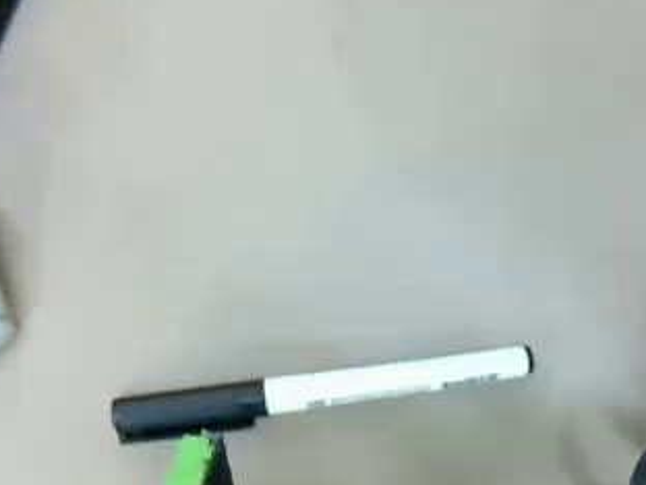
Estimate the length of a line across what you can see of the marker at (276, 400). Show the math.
True span: about 13.7 cm
Opposite edges: (112, 422), (531, 366)
Apparent span = sqrt((531 - 112)^2 + (422 - 366)^2) = 423 px
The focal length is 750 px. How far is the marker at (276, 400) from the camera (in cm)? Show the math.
Depth = focal length * true span / apparent span = 750 * 13.7 / 423 = 24.3 cm
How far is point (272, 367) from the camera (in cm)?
24.3
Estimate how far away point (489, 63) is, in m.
0.261
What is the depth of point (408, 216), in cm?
25.2
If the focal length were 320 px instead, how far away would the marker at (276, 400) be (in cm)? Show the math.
Depth = focal length * true span / apparent span = 320 * 13.7 / 423 = 10.4 cm
